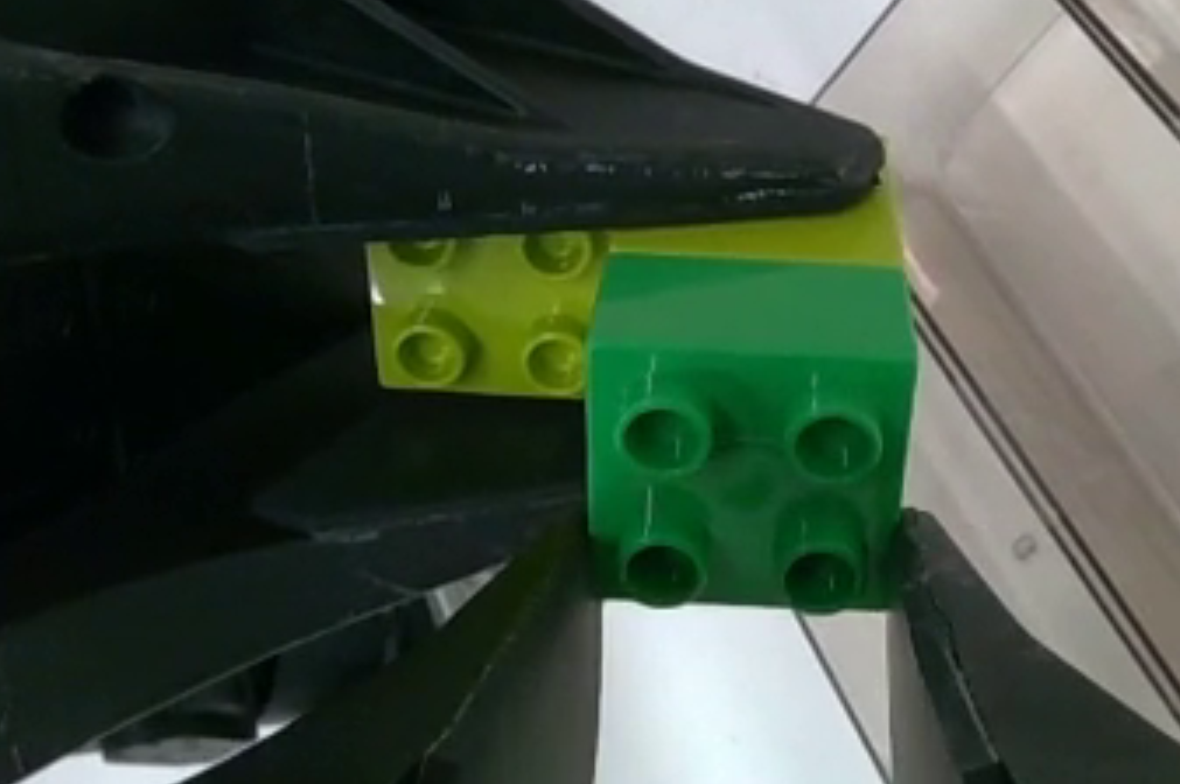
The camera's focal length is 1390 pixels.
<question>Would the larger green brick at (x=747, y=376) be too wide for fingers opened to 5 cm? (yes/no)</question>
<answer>no</answer>
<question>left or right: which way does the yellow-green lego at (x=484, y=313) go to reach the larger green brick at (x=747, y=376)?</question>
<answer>right</answer>
